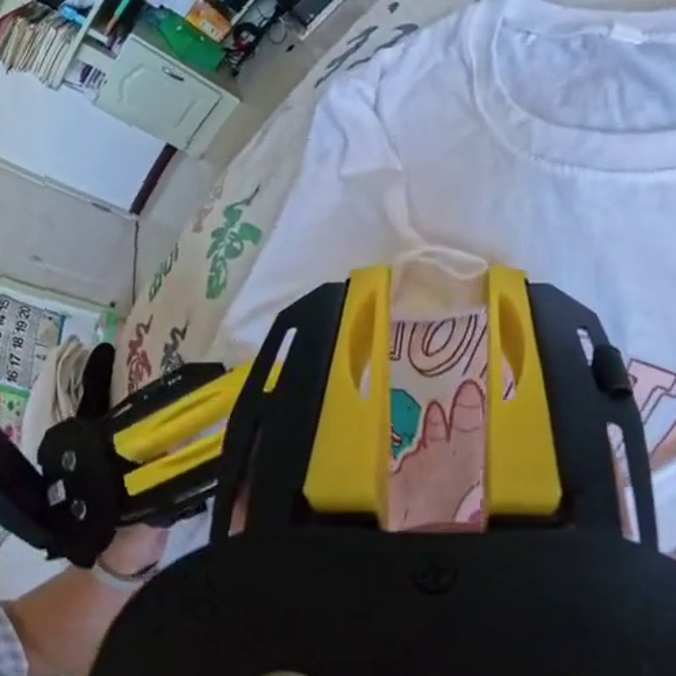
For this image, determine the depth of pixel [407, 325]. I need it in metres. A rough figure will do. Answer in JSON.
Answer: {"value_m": 0.18}
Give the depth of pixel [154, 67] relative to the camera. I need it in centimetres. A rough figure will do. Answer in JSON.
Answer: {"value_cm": 128}
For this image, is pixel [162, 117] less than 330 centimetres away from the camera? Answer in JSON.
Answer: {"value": true}
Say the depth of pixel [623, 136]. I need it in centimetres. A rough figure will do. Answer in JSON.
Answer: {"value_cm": 11}
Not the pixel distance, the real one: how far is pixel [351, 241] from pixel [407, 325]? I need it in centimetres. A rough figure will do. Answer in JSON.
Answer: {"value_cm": 7}
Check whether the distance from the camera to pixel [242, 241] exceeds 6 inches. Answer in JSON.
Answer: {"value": true}
